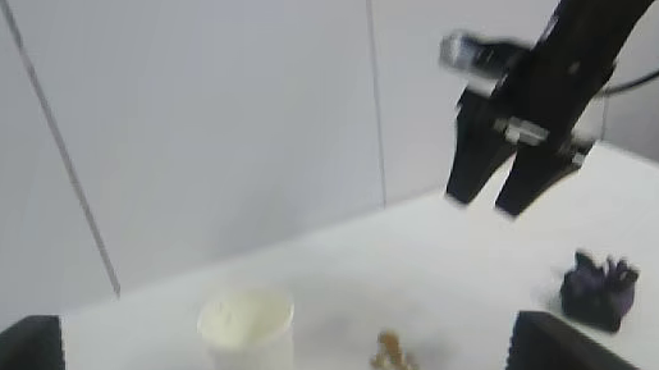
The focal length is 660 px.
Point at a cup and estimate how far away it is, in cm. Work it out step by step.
Location: (246, 325)
Edges: (210, 354), (292, 354)
Size in the image = 292 - 210 = 82 px
True size ≈ 7.2 cm
Depth = focal length * true size / size in the image = 660 * 7.2 / 82 = 58.0 cm
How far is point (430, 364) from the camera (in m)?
0.623
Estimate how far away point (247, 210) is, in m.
0.812
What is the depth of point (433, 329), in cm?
66.2
